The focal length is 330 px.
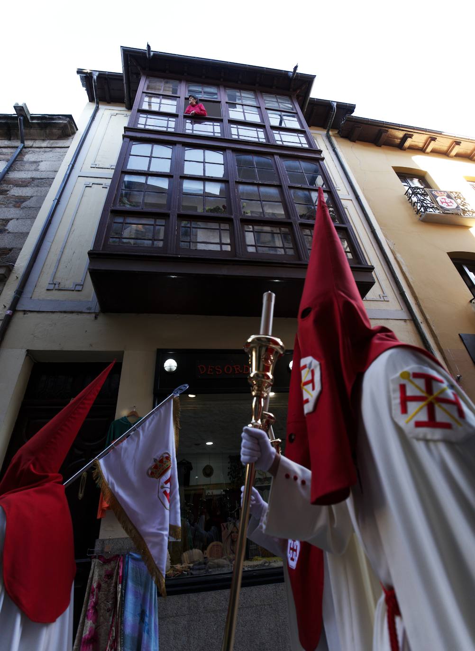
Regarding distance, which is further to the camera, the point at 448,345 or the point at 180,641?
the point at 448,345

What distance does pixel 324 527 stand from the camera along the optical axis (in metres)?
1.45

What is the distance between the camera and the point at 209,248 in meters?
5.48

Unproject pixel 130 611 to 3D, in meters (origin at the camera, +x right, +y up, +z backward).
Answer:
(-0.98, -2.62, -3.01)

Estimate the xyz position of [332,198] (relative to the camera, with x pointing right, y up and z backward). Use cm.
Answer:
(193, 259, -671)

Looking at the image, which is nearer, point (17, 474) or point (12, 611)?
point (12, 611)

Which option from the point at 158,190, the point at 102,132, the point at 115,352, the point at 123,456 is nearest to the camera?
the point at 123,456

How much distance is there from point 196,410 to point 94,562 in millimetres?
2407

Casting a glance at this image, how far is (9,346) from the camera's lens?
16.1 ft

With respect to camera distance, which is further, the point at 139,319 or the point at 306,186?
the point at 306,186

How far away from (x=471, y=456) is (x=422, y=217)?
30.8 feet

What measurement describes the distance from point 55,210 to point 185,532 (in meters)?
6.31

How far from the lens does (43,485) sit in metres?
2.18

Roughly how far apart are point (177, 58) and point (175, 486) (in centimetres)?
1064

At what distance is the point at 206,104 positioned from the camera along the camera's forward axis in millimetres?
8641

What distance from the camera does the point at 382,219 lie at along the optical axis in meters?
8.63

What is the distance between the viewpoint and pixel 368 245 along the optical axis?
7.76 metres

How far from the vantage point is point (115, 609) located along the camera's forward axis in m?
3.07

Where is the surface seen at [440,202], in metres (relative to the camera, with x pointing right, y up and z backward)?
(5.60, 3.39, -9.08)

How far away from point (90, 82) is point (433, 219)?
10.4m

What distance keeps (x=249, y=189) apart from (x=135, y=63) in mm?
5727

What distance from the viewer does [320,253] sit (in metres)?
1.71

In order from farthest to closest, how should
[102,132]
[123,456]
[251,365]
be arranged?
[102,132] → [123,456] → [251,365]
